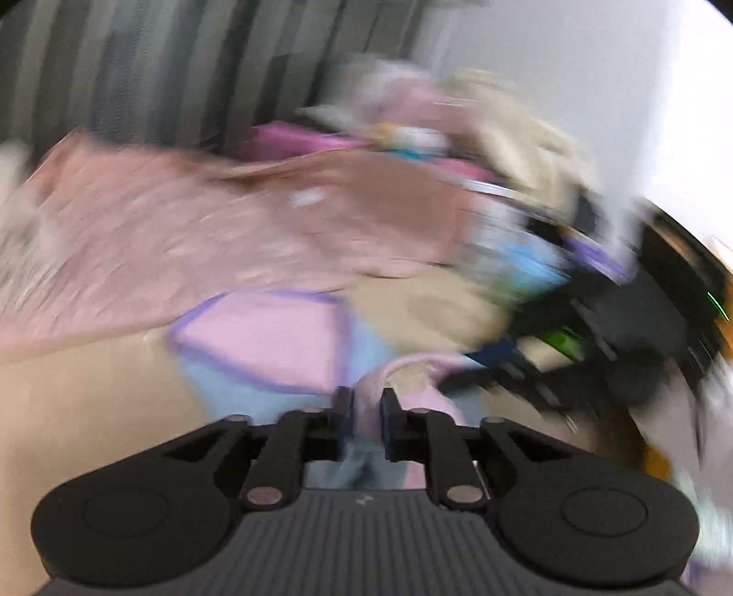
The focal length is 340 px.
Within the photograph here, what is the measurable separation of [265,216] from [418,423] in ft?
1.591

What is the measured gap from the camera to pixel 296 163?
60.6cm

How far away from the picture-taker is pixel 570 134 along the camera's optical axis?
34.32 inches

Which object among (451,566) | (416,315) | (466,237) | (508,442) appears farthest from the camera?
(466,237)

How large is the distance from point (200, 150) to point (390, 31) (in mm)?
701

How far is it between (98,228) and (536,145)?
0.987m

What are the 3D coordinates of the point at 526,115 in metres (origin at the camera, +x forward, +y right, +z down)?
(0.819, 0.479, -0.595)

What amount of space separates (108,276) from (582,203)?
40.63 inches

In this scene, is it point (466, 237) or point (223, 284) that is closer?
point (223, 284)

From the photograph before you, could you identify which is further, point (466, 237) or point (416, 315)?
point (466, 237)

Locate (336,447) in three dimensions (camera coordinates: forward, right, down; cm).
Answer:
(9.7, -0.9, 3.9)

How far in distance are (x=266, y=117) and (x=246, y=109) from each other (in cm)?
6.8

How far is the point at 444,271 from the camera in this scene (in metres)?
0.535

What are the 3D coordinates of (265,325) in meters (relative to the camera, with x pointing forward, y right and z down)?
(0.300, -0.090, 0.010)

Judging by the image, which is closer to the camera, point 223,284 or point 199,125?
point 223,284

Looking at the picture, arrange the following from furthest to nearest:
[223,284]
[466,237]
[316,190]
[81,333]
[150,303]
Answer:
[316,190] → [466,237] → [223,284] → [150,303] → [81,333]

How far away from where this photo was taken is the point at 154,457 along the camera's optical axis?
64 mm

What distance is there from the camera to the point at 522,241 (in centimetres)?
55.5

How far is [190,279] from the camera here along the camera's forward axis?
32.0cm

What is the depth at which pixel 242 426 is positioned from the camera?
91mm

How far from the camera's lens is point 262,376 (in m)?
0.248

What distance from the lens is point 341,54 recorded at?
780 mm

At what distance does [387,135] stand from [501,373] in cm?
53.3
